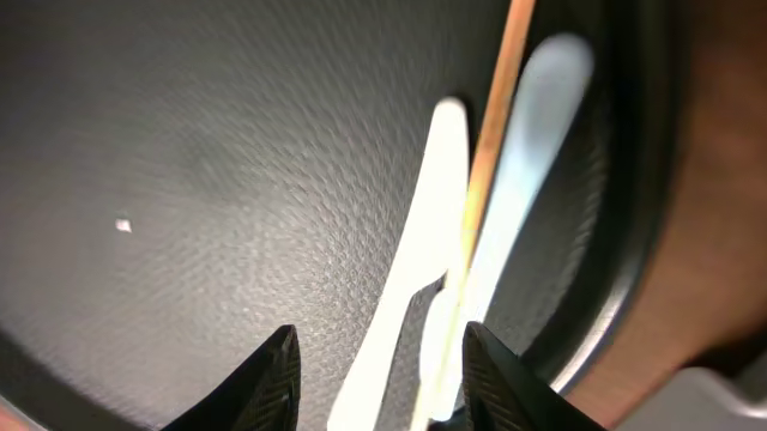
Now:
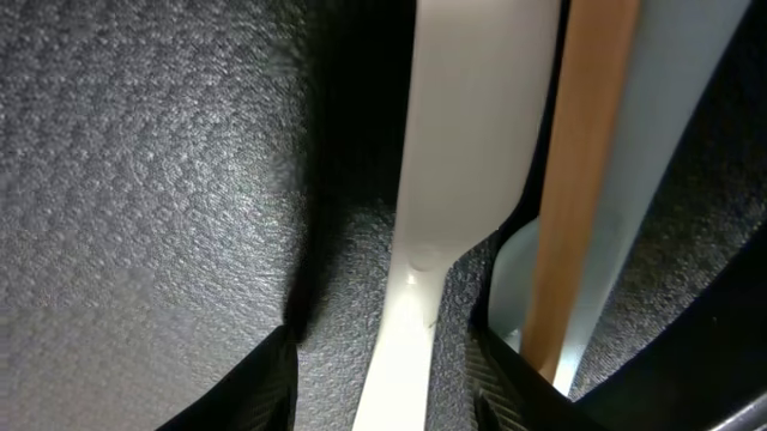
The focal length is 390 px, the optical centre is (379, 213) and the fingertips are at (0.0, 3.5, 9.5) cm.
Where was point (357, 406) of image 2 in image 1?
[343, 378]
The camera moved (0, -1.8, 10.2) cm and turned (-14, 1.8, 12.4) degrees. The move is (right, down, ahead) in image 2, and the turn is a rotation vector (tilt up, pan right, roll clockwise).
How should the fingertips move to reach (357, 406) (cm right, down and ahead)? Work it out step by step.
Match in image 1: (343, 378)
Lens distortion: small
With the camera's turn undone = (343, 378) rotated by (14, -1.8, -12.4) degrees = (358, 280)
Disparity in y = 280 − 406 = -126 px
Pixels from centre = 280 − 213 = 67 px
Depth = (focal length × move down − pixels from centre × move ahead) / disparity = (390 × (-1.8) − 67 × 10.2) / (-126) = (-702 − 683.4) / (-126) = -1385.4 / (-126) = 11.0 cm
Right of the camera = (x − centre x) × depth / focal length = (357 − 379) × 11.0 / 390 = -0.6 cm
Down from the camera = (y − centre y) × depth / focal length = (406 − 213) × 11.0 / 390 = 5.4 cm
From the fingertips = (right, down, depth) − fingertips = (-0.6, 5.4, 11.0) − (0.0, 3.5, 9.5) = (-0.6, 1.9, 1.5) cm
Between the fingers? no
